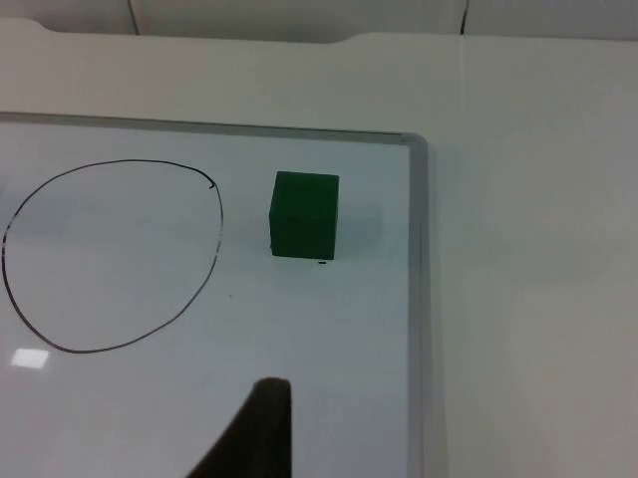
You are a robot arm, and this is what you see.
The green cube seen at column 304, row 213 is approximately 0.051m in width.
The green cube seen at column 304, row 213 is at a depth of 0.454m.
